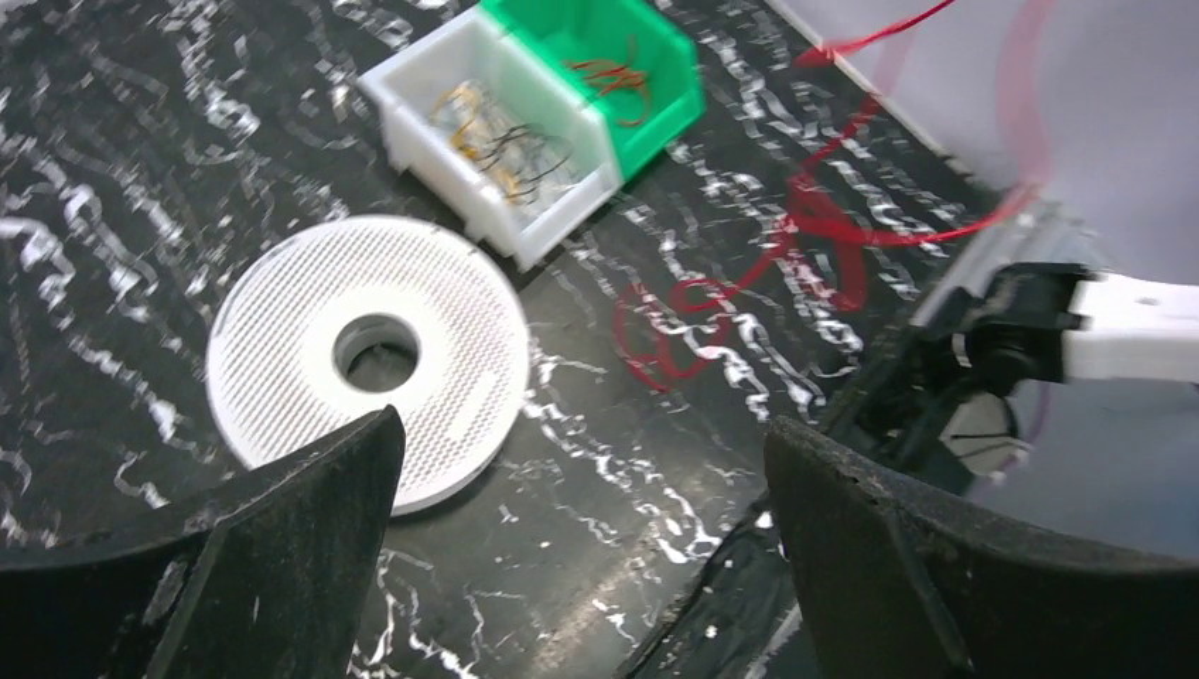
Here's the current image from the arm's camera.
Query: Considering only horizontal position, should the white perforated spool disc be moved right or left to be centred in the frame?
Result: right
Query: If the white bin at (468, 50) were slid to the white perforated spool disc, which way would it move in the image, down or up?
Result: down
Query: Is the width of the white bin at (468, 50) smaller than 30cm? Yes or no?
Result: yes
